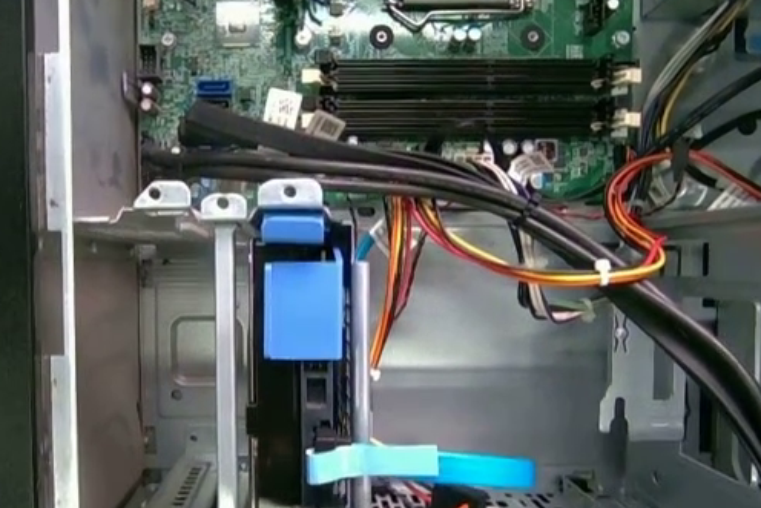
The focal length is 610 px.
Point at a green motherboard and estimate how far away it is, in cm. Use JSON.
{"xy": [212, 25], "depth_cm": 30.1}
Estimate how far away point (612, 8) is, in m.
0.292
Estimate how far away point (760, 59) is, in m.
0.308
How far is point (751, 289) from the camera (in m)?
0.223
